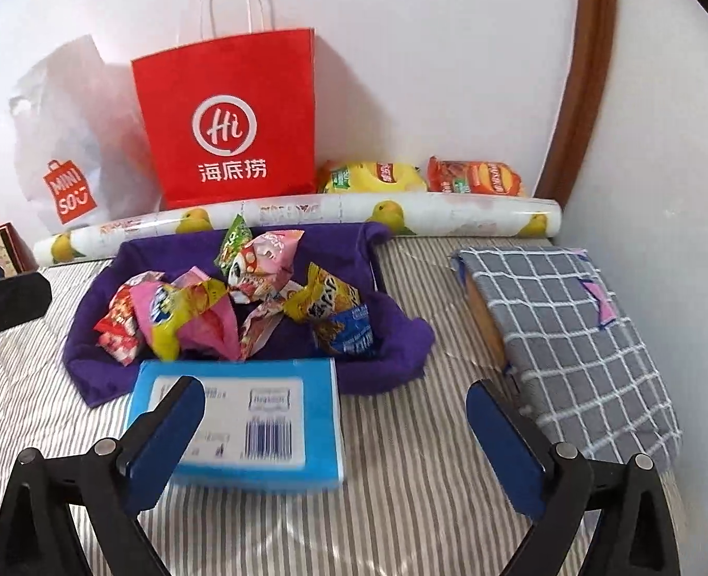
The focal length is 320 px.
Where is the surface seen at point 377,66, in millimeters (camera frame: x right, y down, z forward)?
(40, -331, 400)

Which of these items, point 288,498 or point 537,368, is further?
point 537,368

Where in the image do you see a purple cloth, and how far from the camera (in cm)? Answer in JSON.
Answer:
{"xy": [382, 346], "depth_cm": 28.0}

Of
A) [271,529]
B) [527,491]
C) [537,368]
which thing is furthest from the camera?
[537,368]

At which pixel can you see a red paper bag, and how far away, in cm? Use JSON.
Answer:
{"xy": [225, 117], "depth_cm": 32.9}

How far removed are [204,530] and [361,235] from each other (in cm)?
33.7

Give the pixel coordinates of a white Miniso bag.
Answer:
[69,158]

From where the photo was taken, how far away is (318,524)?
18.8cm

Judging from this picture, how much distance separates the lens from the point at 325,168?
476 millimetres

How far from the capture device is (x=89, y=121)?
26.5 cm

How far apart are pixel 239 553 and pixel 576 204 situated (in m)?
0.72

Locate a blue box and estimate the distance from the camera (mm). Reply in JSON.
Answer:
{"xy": [246, 425], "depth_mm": 187}

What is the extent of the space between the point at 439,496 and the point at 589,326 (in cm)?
26.2

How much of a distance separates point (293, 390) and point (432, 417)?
128 mm

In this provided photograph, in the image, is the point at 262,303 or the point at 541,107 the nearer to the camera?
the point at 262,303

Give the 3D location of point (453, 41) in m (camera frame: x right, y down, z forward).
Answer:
(0.159, -0.377, 0.371)

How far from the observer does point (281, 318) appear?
1.044ft

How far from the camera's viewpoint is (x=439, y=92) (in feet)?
1.43

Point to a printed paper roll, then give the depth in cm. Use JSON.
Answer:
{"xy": [298, 218], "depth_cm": 38.5}

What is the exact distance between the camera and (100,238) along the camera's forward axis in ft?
1.14

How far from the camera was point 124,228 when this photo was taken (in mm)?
352

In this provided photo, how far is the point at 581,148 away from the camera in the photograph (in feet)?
1.49
